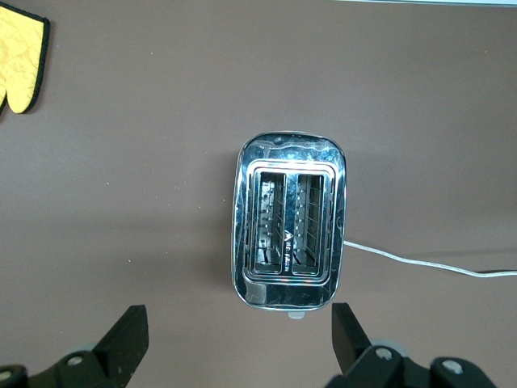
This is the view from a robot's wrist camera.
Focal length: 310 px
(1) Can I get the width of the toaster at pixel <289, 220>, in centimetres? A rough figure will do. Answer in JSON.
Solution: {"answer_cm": 16}
